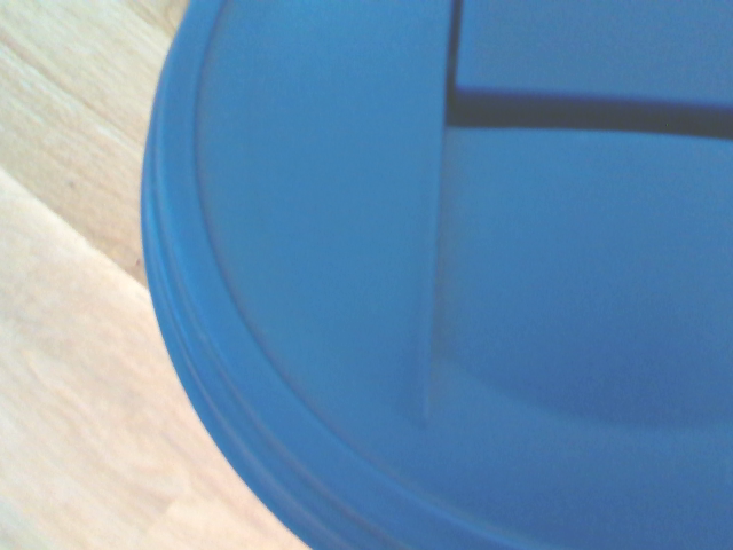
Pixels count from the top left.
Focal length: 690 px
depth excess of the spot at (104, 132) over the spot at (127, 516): 1.7 inches
